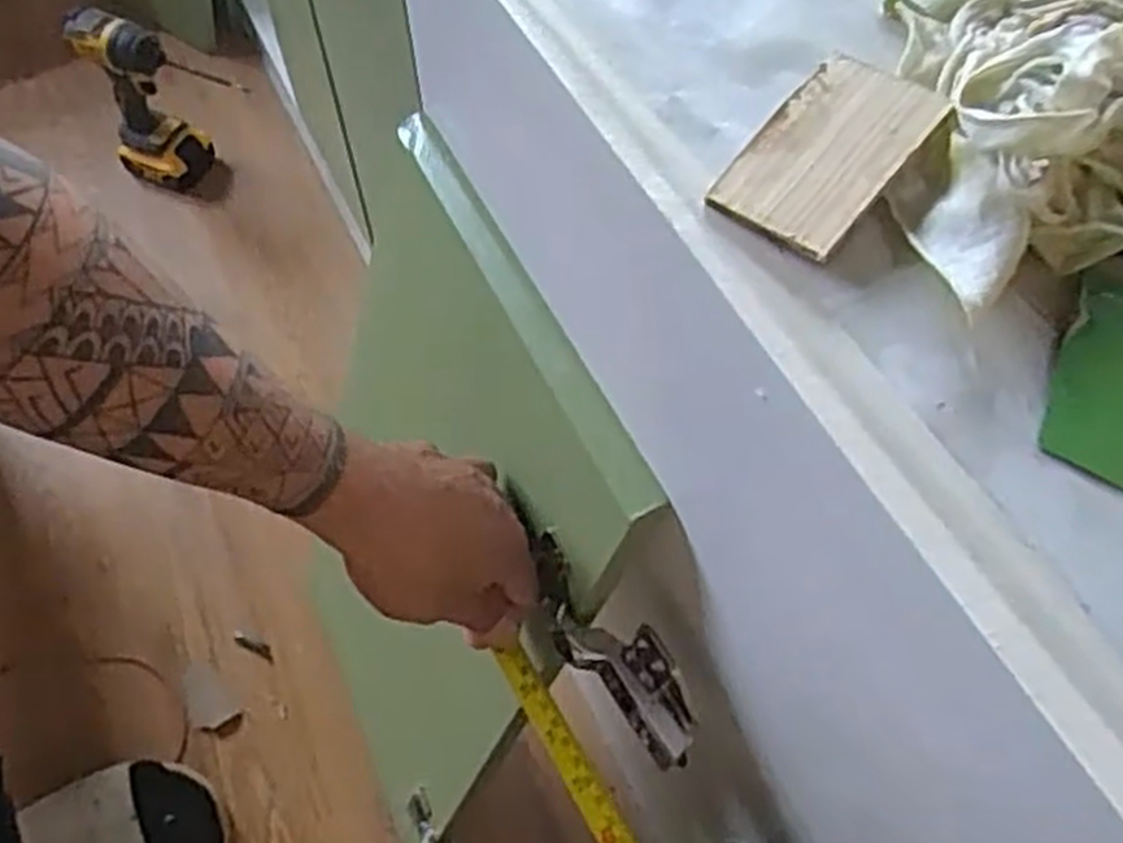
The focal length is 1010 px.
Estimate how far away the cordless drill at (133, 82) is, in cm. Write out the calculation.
Opposite edges: (67, 16), (195, 188)
Physical span ≈ 28.3 cm
Span in the image = √((195 - 67)² + (188 - 16)²) = 214 px
Distance = focal length × physical span / span in the image = 1010 × 28.3 / 214 = 133.6 cm
